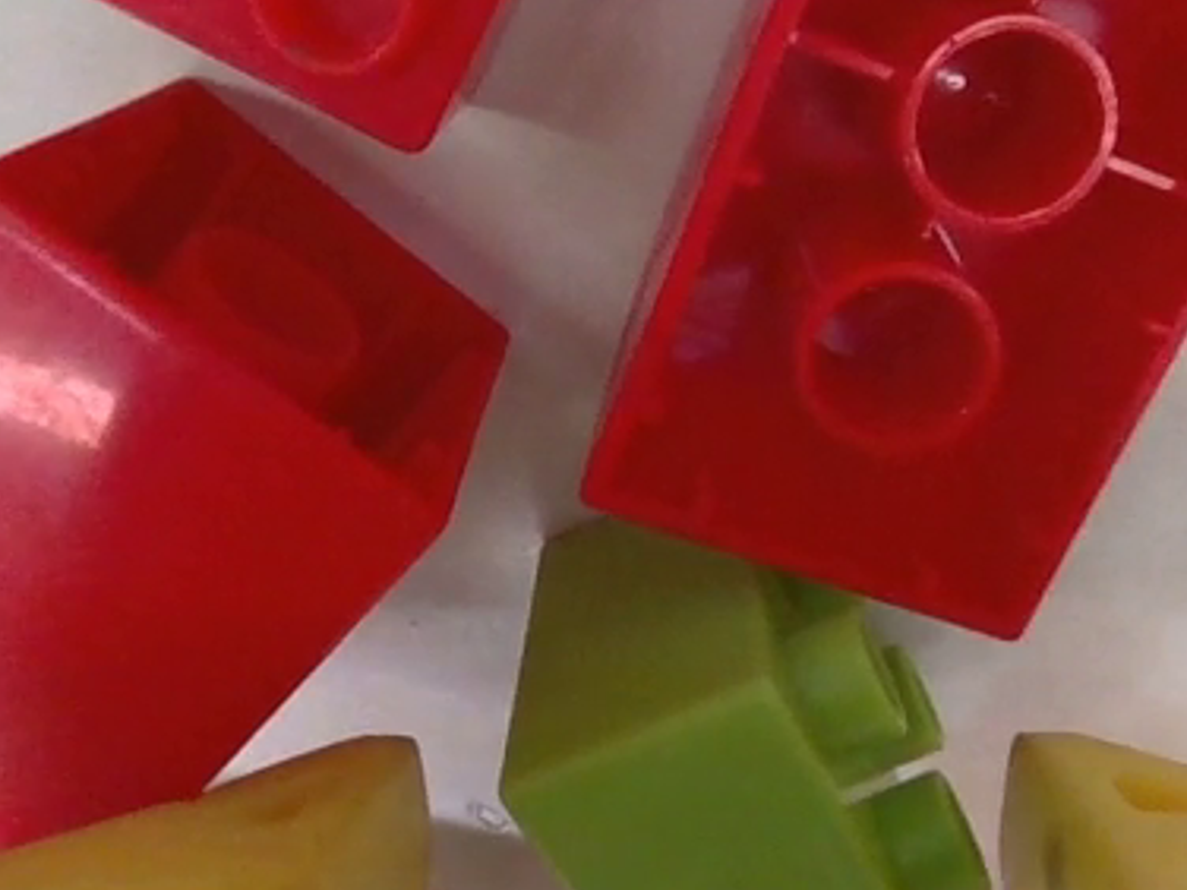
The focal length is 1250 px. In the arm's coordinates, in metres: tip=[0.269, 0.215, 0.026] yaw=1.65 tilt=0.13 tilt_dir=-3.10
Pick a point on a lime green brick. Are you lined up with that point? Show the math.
Lime green brick: at (711, 721)
Where the gripper would land: (716, 794)
Gap right in the image ~ -0.001 m
Gap up in the image ~ 0.015 m
Image right, in the arm's axes = (cos(yaw), sin(yaw)) = (cos(1.65), sin(1.65)) = (-0.079, 0.997)
Image up, in the arm's axes = (-sin(yaw), cos(yaw)) = (-0.997, -0.079)
Move = gap right * image right + gap up * image up = -0.001 * (-0.079, 0.997) + 0.015 * (-0.997, -0.079) = (-0.015, -0.002) m
New position = tip + move = (0.269, 0.215) + (-0.015, -0.002) = (0.254, 0.213) m
Distance to move = sqrt((-0.015)**2 + (-0.002)**2) = 0.015 m
Lined up (within 0.02 m)? 0.015 < 0.02, so yes
